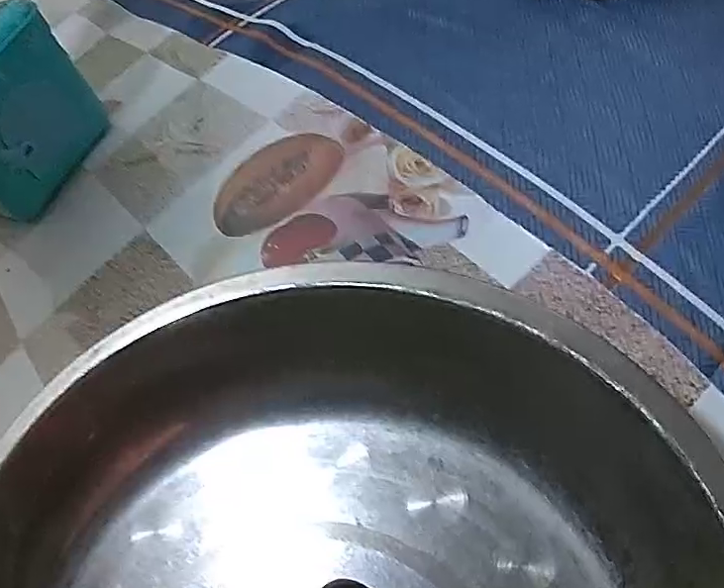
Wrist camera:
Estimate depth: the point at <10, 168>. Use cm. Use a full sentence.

The camera sees the point at <10, 168> at a depth of 22.9 cm.

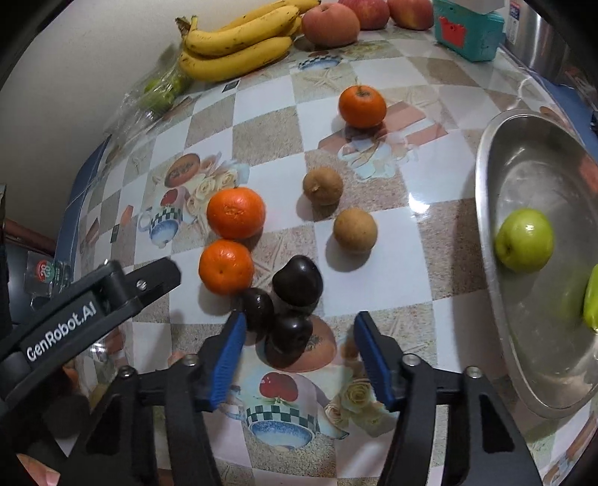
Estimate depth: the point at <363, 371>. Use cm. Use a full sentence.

The camera sees the point at <363, 371> at a depth of 11.8 cm.

